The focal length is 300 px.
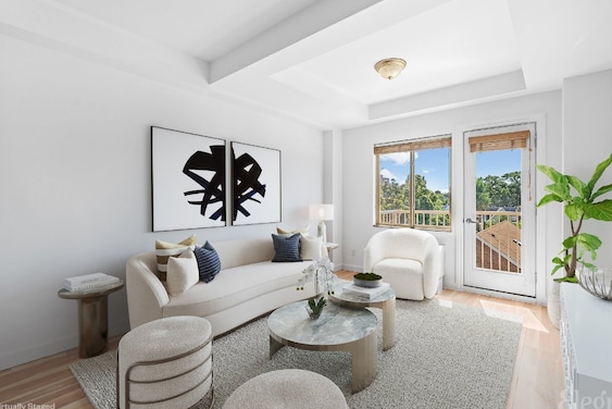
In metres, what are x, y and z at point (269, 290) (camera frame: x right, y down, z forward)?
(-0.38, 0.90, 3.19)

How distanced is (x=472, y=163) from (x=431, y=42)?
1.92 m

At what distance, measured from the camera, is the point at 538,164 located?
3182mm

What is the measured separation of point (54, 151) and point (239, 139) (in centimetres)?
192

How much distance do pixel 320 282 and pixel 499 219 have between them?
2.83 meters

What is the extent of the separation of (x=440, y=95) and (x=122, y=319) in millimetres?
4553

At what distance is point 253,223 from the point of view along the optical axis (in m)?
4.19

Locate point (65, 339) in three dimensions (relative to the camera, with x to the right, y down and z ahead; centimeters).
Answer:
(-206, 117, 273)

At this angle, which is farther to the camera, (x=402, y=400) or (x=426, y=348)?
(x=426, y=348)

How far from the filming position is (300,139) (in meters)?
4.94

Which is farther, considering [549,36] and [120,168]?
[120,168]

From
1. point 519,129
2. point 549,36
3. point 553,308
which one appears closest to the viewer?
point 549,36

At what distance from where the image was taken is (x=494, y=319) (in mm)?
3120

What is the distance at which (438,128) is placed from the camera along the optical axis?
4337 millimetres

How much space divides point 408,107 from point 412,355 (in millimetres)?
3311

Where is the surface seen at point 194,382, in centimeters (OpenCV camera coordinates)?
(-64, 103, 180)

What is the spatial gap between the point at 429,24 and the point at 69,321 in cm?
404

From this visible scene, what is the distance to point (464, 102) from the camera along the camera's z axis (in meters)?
3.84

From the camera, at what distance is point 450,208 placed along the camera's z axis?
14.0 feet

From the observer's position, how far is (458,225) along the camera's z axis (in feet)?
13.6

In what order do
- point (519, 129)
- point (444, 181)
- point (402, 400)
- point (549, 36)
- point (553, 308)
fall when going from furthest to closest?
point (444, 181), point (519, 129), point (553, 308), point (549, 36), point (402, 400)

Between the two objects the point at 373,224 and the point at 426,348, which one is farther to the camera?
the point at 373,224

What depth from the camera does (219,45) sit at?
302cm
